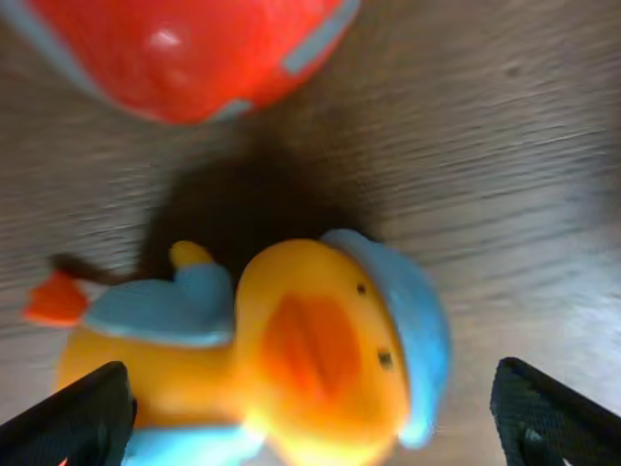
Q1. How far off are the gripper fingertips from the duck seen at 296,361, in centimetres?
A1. Distance is 1.4 cm.

